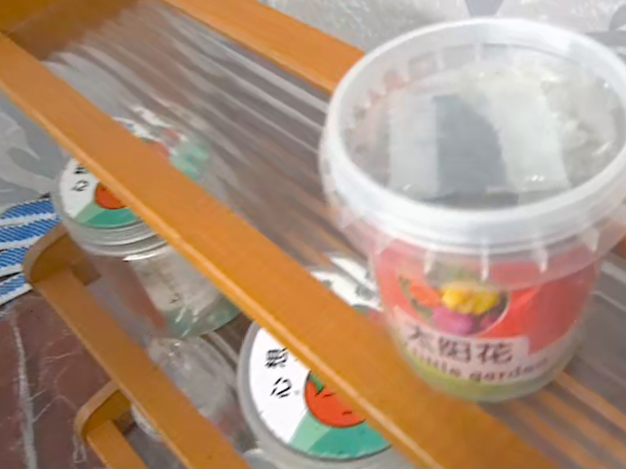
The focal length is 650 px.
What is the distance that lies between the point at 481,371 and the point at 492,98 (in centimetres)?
6.0

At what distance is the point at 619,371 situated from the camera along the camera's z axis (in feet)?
0.53

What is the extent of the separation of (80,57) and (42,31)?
38 millimetres

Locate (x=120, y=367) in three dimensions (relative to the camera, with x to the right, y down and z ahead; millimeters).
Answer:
(-100, 66, 369)

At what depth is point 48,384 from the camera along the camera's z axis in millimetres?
580

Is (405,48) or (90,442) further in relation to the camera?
(90,442)

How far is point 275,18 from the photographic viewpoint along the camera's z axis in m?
0.29

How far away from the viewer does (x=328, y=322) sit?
0.19 m

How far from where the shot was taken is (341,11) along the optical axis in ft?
2.27

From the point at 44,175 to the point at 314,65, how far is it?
617 mm

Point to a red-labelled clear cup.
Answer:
[482, 215]

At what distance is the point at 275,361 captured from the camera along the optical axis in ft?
0.82

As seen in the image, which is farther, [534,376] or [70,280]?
[70,280]

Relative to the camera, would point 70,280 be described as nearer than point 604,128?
No

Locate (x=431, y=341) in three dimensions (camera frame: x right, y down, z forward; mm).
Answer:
(29, 23, 152)

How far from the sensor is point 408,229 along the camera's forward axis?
128mm

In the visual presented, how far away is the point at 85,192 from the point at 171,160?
0.10 metres

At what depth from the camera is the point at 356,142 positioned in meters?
0.14
